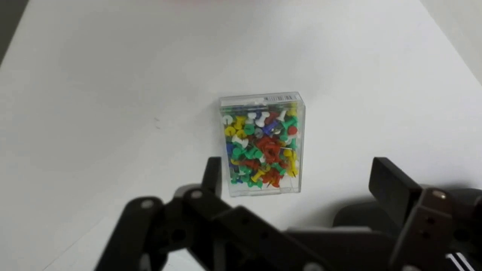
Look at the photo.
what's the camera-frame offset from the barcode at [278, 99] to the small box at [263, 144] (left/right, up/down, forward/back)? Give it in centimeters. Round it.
Left by 1 cm, down by 4 cm, forward by 1 cm
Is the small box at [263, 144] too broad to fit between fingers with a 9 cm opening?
Nope
